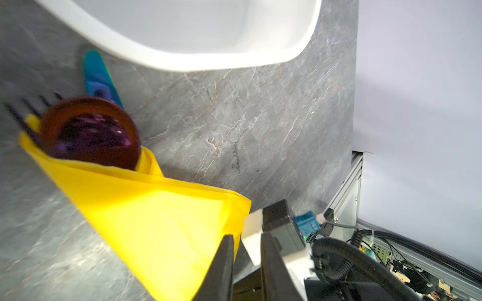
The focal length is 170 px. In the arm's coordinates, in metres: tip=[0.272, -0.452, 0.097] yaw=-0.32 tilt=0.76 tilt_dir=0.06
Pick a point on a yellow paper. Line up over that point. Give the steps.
Yellow paper: pixel (163, 221)
Where the gripper would land: (189, 199)
Gap right in the image ≈ -0.022 m
Gap up in the image ≈ -0.010 m
Image right, in the arm's axes = (cos(yaw), sin(yaw)) = (cos(-0.32), sin(-0.32)) = (0.949, -0.315)
Image up, in the arm's axes = (-sin(yaw), cos(yaw)) = (0.315, 0.949)
Move = gap right × image right + gap up × image up = -0.022 × (0.949, -0.315) + (-0.010) × (0.315, 0.949) = (-0.024, -0.003) m
Target = tip + move = (0.272, -0.452) + (-0.024, -0.003) = (0.248, -0.455) m
Length of the move = √((-0.024)² + (-0.003)²) = 0.024 m
Lined up already (within 0.02 m)? 0.024 ≥ 0.02, so no
